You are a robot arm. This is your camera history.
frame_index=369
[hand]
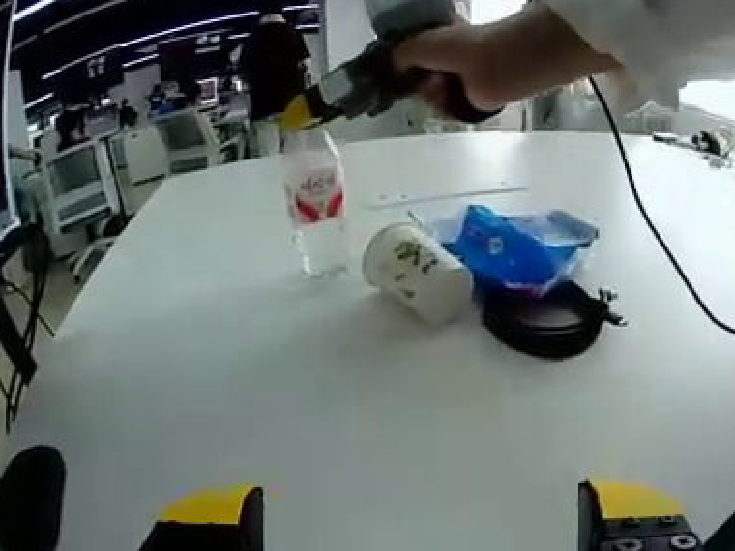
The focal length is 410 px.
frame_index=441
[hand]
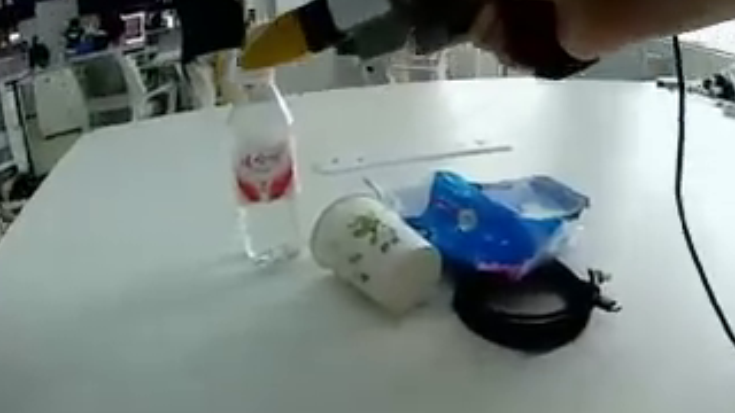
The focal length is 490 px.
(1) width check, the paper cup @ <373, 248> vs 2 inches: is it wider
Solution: yes
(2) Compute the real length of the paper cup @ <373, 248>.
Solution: approximately 4.1 inches
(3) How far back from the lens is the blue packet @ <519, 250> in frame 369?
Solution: approximately 15.1 inches
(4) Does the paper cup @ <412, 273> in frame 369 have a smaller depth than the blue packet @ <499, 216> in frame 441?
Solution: yes
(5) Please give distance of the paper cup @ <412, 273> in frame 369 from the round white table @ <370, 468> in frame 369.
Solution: approximately 6.4 inches
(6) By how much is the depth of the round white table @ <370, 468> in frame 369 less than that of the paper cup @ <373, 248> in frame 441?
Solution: 4.3 inches
